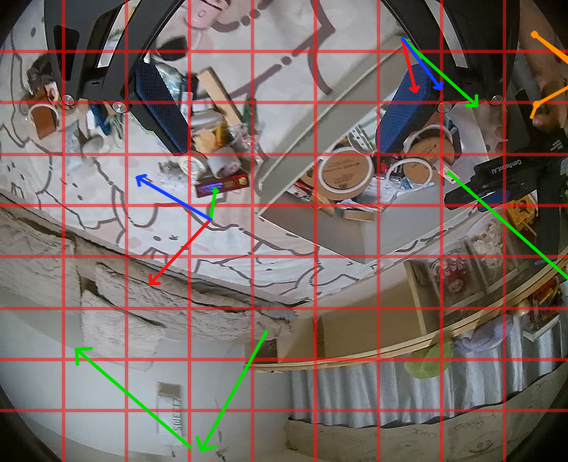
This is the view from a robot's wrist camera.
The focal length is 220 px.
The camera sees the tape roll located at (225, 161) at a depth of 300 mm.
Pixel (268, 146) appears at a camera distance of 346 mm.
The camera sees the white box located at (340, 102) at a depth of 233 mm.
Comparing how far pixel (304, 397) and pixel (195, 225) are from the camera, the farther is pixel (304, 397).
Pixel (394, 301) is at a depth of 805 mm.
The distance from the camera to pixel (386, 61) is 182 mm.
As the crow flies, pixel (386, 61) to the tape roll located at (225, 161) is 251 mm.
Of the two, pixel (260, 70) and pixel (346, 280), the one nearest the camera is pixel (260, 70).
